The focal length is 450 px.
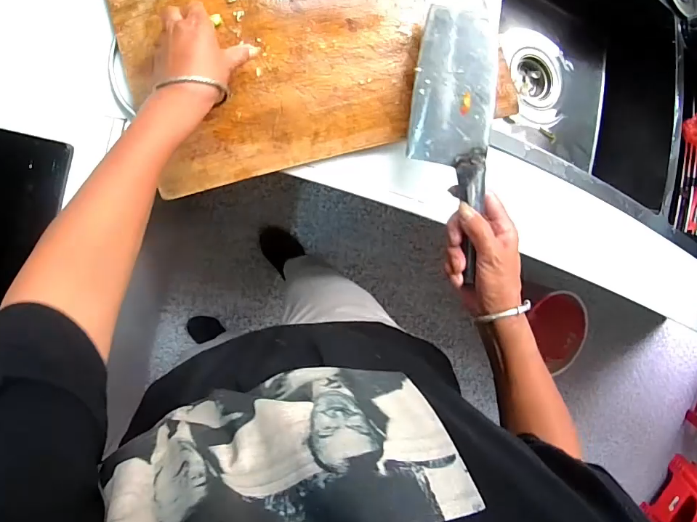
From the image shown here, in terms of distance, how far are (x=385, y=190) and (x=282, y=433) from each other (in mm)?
331

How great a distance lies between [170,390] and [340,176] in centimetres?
28.9

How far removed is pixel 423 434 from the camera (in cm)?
24.2

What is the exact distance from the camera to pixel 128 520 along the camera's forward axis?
0.17m

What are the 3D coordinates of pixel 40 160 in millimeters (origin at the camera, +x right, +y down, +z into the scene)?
(-367, -127, 439)

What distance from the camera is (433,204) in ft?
1.69

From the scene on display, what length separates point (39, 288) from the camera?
233 millimetres

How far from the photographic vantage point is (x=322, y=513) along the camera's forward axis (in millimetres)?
196

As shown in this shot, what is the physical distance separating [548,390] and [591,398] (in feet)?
4.87

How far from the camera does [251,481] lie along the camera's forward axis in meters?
0.22

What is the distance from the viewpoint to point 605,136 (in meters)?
0.76

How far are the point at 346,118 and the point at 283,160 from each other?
8.4cm

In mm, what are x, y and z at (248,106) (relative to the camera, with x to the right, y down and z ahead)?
(-101, -166, 451)

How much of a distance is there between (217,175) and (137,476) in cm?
33.6

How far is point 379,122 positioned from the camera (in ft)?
1.57

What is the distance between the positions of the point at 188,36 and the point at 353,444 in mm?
343

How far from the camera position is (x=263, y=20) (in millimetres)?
433

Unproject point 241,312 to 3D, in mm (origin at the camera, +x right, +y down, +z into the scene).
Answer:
(-327, 161, 1339)
